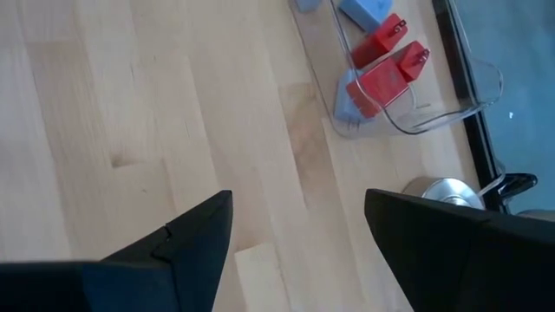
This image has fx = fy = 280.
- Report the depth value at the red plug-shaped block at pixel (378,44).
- 32.6 centimeters
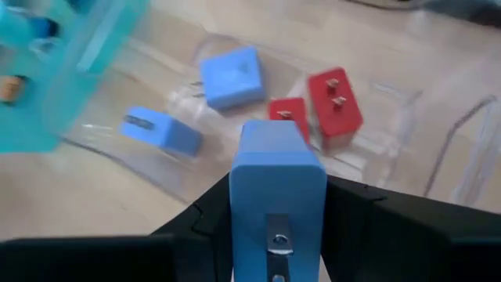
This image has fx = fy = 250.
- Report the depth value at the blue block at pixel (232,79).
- 23.4 centimeters
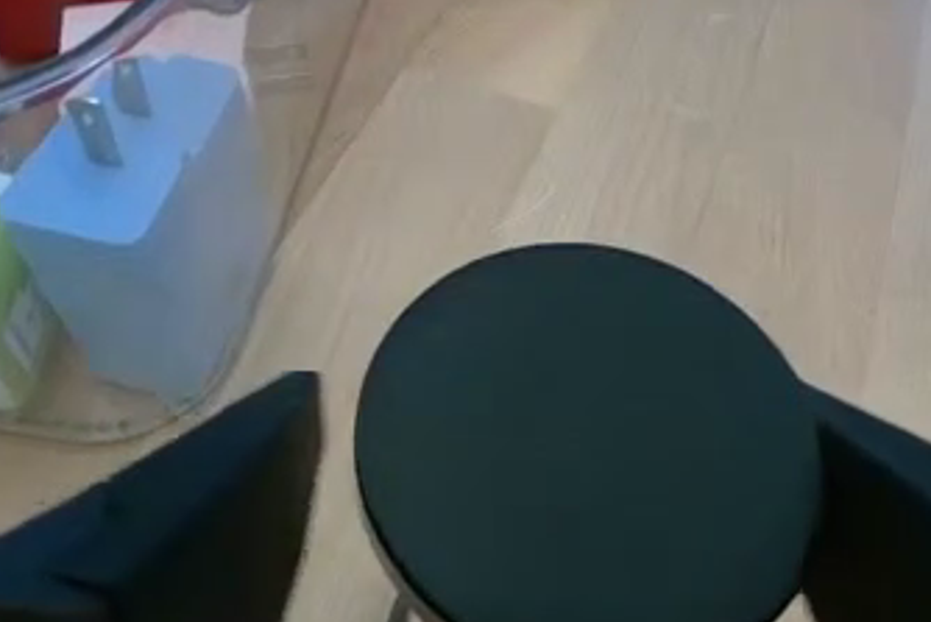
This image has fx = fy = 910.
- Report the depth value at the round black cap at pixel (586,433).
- 8.7 centimeters
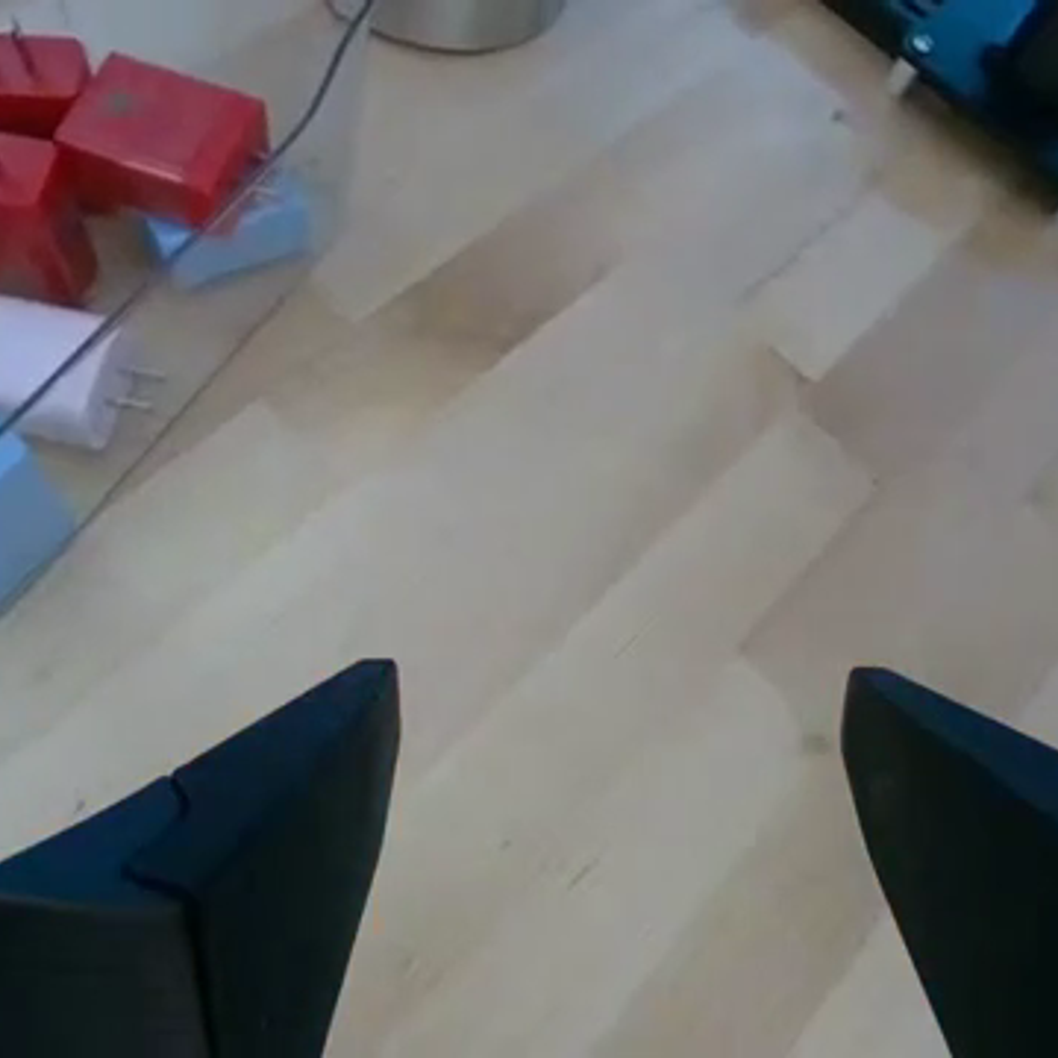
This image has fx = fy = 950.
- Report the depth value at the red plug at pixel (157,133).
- 31.6 centimeters
